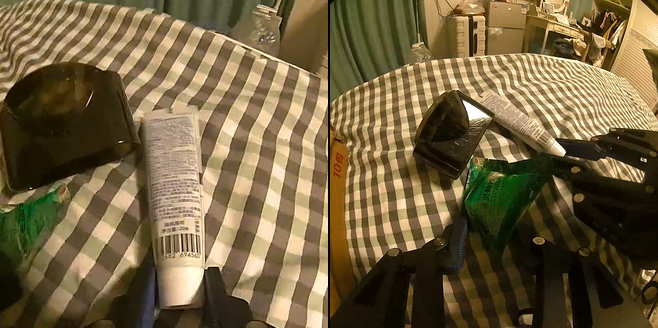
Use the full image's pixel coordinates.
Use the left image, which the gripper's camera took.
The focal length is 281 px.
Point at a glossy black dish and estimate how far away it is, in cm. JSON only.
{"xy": [62, 125], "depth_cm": 12.1}
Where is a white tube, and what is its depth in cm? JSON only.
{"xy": [175, 170], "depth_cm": 12.7}
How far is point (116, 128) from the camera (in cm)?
12.7
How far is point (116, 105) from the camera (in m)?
0.129
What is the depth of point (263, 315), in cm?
10.9
